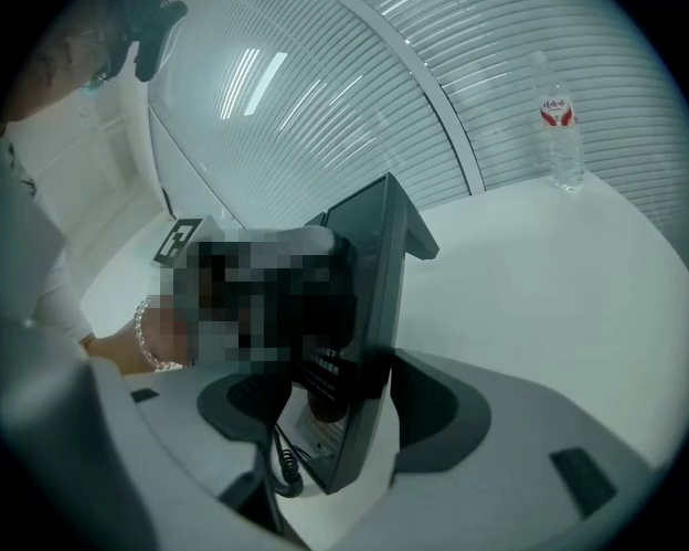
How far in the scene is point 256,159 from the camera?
543 millimetres

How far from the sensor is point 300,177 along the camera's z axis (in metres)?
0.538

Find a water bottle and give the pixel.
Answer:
(559, 125)

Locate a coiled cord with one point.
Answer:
(289,472)

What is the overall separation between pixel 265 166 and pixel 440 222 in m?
0.652

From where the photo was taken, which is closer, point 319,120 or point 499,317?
point 499,317

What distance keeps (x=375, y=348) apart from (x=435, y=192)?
46.4 cm

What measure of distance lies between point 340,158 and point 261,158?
0.349 meters

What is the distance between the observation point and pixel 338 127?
36.7cm

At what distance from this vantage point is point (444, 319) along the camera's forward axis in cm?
18.9

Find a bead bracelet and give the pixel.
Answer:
(137,324)

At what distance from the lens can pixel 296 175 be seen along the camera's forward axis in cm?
53.6

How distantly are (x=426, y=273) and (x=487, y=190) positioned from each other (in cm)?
28.6

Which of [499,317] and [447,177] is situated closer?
[499,317]

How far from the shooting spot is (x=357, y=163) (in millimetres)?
430

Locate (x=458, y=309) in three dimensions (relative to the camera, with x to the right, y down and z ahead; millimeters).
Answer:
(144, 44, 185)

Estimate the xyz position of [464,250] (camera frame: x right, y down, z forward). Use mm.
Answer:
(198, -41, 239)

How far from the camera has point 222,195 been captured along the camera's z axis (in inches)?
32.00

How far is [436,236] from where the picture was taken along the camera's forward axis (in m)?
0.305

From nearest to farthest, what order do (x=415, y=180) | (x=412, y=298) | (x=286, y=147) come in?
(x=412, y=298), (x=415, y=180), (x=286, y=147)
